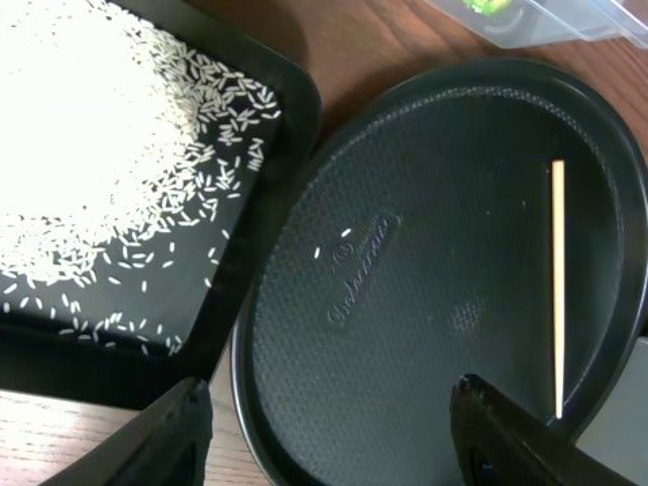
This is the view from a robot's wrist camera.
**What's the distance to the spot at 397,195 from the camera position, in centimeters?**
About 28.3 centimetres.

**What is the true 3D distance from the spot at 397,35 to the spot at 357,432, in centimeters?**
About 27.0 centimetres.

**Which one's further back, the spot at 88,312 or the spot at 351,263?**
The spot at 351,263 is further.

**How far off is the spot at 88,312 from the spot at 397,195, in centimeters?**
About 19.2 centimetres.

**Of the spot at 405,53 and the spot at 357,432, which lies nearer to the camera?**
The closer one is the spot at 405,53.

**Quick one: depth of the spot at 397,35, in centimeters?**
25.9 centimetres, roughly.

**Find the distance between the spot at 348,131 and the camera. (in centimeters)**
That's 25.4 centimetres.

